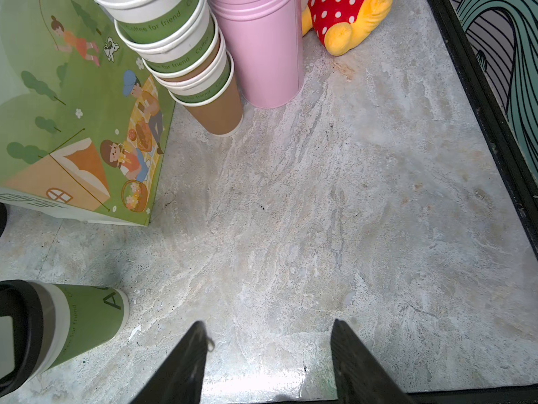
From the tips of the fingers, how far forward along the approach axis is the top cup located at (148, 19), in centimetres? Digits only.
16.2
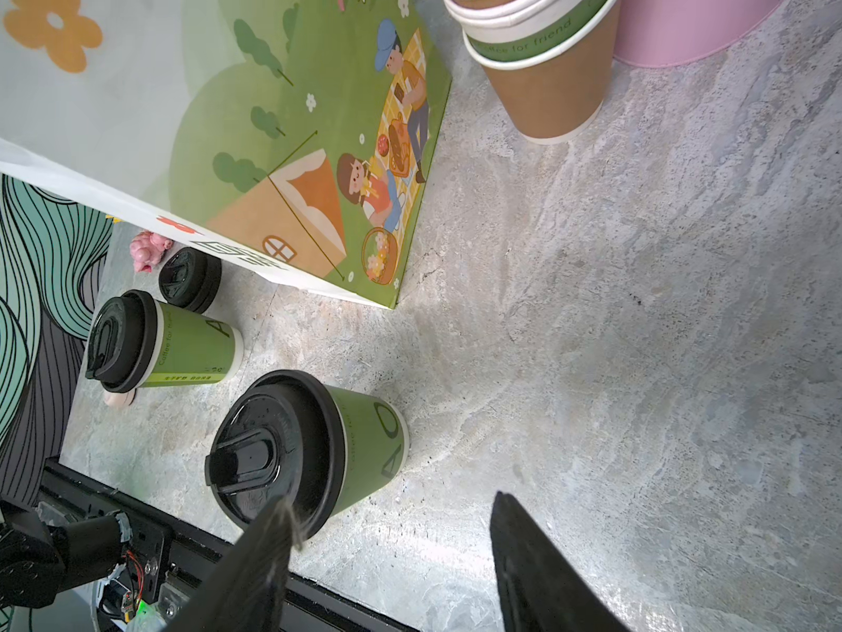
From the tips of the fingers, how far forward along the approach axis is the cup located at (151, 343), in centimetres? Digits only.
20.6
